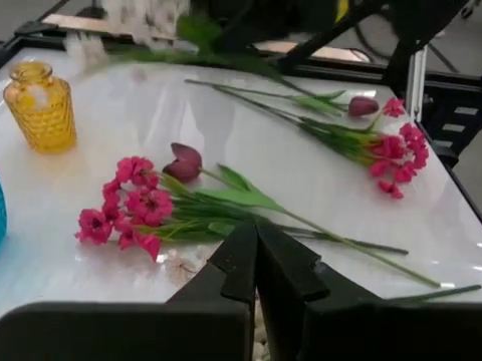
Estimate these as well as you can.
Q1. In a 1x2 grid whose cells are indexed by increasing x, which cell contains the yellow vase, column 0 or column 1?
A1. column 0

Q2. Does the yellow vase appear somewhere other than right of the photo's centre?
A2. yes

